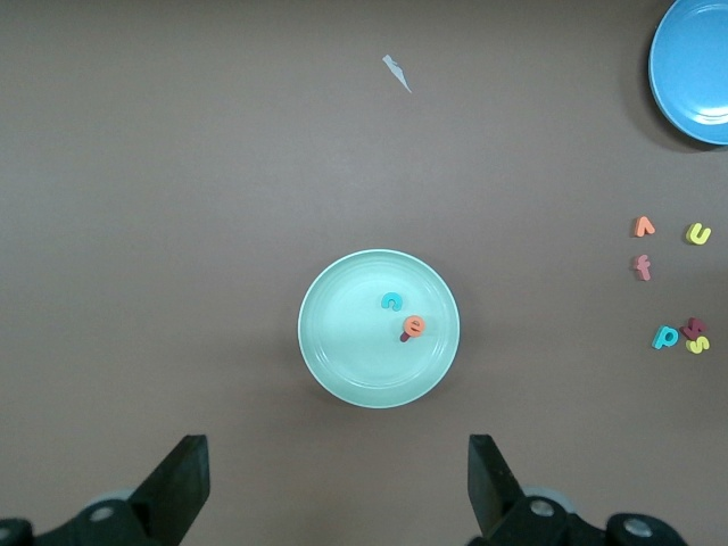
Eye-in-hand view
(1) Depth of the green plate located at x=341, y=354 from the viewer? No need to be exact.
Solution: Approximately 56 cm.
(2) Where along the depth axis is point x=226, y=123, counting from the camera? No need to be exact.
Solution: Approximately 54 cm.
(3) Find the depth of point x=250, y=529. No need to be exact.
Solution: Approximately 58 cm.
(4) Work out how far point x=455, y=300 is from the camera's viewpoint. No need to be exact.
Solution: Approximately 56 cm.
